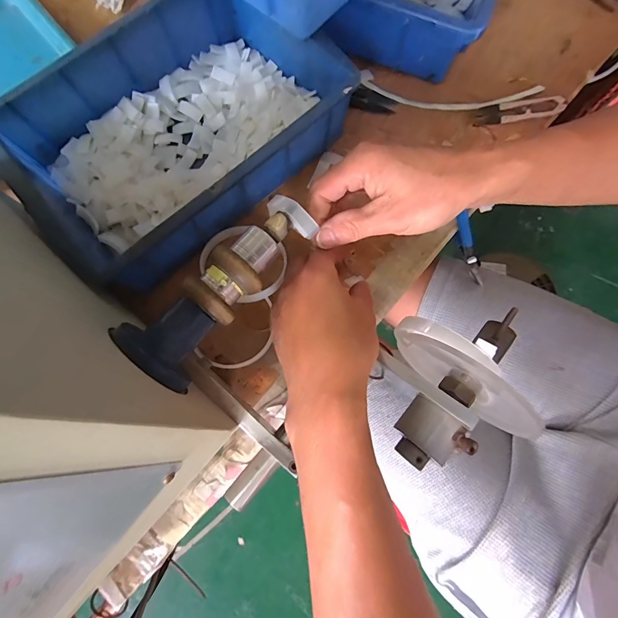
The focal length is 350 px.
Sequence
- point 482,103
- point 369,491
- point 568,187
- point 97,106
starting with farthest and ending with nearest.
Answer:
point 482,103 > point 97,106 > point 568,187 > point 369,491

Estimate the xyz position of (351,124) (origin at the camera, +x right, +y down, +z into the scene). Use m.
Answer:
(0.048, -0.209, 0.390)

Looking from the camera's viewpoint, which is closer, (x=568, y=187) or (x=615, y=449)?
(x=568, y=187)

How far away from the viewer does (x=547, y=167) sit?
0.235 m

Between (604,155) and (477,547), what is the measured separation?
0.336 m

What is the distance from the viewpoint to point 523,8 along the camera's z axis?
423 millimetres

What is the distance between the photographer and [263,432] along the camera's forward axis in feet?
0.875

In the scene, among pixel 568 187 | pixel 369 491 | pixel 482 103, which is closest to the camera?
pixel 369 491

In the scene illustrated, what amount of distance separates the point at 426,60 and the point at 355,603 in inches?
18.53

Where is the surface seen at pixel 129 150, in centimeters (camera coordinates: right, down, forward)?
(-18.8, -16.6, 35.1)

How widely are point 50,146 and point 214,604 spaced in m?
1.096

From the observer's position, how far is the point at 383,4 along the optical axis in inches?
12.82

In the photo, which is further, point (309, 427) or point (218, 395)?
point (218, 395)

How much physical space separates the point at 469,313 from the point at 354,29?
33.0 centimetres

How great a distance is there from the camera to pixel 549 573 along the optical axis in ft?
1.030

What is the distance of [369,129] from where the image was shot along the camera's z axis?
0.389m

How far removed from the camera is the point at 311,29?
300 mm

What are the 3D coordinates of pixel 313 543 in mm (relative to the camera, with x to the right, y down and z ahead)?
(2, 133, 204)

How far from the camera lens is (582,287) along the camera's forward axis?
111.4 centimetres

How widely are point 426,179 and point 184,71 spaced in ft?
1.044

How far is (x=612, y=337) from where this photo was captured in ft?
1.182

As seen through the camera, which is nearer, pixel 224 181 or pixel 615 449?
pixel 224 181

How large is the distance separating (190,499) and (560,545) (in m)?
0.324
